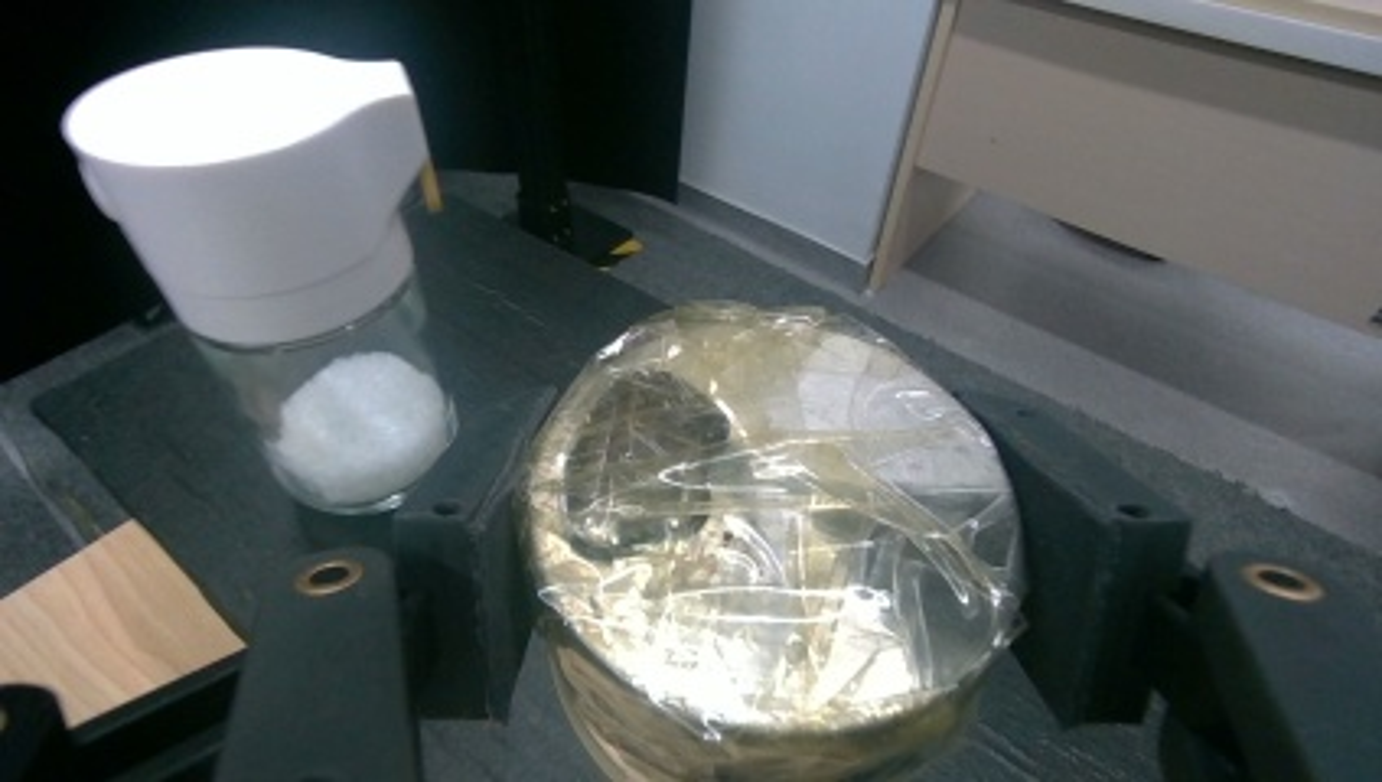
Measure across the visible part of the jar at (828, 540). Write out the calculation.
Real size ≈ 5.6 cm
Opposite edges: (526, 540), (1021, 540)
Size in the image = 1021 − 526 = 495 px
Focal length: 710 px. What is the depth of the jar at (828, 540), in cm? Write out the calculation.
Depth = focal length × real size ÷ size in the image = 710 × 5.6 ÷ 495 = 8.0 cm
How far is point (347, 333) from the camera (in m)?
0.200
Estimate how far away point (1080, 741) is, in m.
0.216
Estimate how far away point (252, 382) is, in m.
0.203
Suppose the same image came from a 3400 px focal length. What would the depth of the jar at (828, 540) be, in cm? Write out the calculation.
Depth = focal length × real size ÷ size in the image = 3400 × 5.6 ÷ 495 = 38.5 cm
